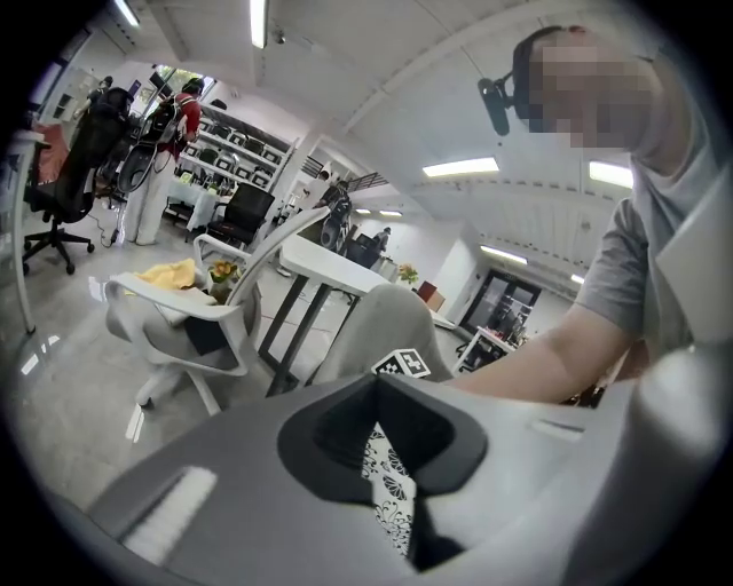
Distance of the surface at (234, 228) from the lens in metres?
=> 1.53 meters
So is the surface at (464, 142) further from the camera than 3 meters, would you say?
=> no
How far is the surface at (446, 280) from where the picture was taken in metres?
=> 4.23 meters
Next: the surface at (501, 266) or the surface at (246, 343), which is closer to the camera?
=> the surface at (246, 343)
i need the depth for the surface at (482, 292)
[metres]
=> 4.75 meters
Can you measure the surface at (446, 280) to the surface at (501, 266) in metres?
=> 2.03 meters
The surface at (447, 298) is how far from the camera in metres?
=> 4.51 meters
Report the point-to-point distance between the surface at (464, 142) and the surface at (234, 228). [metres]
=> 3.04 meters
